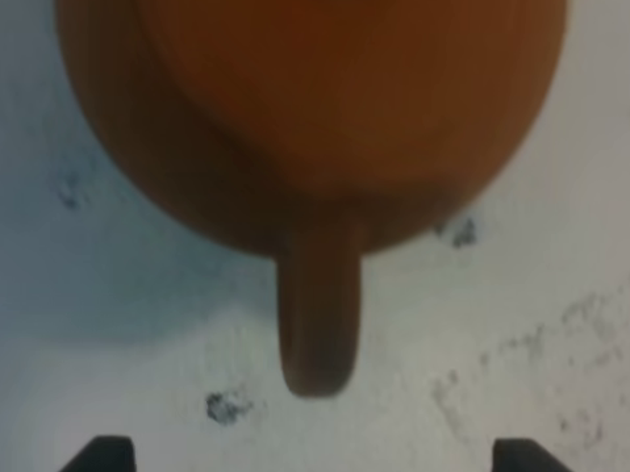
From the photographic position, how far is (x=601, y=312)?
0.615 feet

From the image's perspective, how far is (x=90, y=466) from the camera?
10.7cm

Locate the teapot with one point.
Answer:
(318, 95)

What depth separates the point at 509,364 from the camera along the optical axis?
187mm

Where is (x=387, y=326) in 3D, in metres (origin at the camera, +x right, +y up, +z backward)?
(0.017, -0.021, -0.185)

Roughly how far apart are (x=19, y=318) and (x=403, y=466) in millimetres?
94

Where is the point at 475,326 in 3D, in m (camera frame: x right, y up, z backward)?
(0.037, -0.021, -0.186)

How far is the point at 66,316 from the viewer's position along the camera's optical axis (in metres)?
0.179

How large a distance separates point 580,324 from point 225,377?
8.3 centimetres

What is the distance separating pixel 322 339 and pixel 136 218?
0.232 ft

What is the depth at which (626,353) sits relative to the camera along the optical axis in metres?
0.189

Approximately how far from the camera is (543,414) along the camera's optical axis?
18.8 centimetres

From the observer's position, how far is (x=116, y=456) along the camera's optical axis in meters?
0.110

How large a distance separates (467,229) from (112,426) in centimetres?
9.3

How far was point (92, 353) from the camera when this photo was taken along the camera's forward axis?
0.180 m
